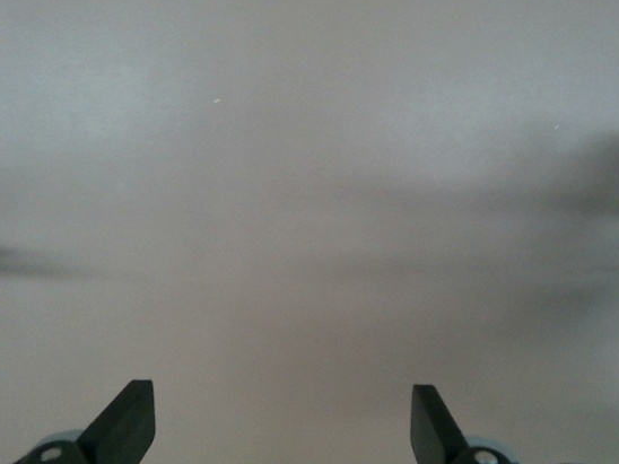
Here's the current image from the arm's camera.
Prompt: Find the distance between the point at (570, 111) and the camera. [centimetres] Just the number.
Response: 57.2

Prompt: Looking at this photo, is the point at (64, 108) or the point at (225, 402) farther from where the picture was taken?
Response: point at (225, 402)

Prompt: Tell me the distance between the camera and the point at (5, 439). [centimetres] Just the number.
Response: 55.1

